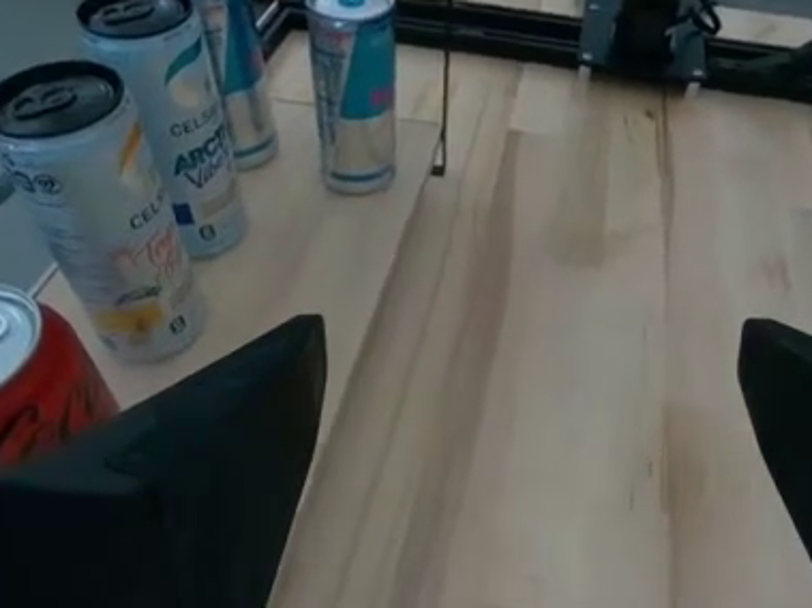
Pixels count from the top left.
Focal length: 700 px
Suppose the image is rotated so its left edge becomes the top edge. Would the silver can at column 144, row 33 be above or below the Red Bull can at column 348, row 7?
Answer: Above.
If a vertical line swept across the image from right to left, which would it hit last: the silver can at column 144, row 33 or the Red Bull can at column 348, row 7?
Answer: The silver can.
